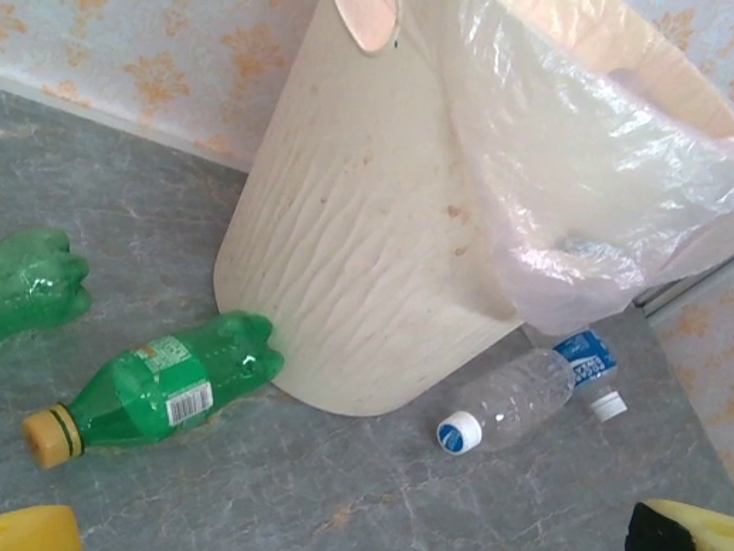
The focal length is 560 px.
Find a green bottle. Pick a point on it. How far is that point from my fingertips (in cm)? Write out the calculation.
Where the fingertips would meet: at (349, 531), depth ≈ 9.4 cm
Green bottle: at (158, 392), depth ≈ 31.8 cm
Forward = object depth − fingertip depth = 31.8 − 9.4 = 22.4 cm
Right of the fingertips ≈ -10.6 cm
Down from the fingertips ≈ 0.4 cm
Total distance = √(forward² + right² + down²) = √(22.4² + (-10.6)² + 0.4²) = 24.8 cm
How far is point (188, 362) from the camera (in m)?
0.336
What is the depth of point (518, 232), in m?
0.256
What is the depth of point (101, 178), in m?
0.467
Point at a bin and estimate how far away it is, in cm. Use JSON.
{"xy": [364, 239], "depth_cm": 30.9}
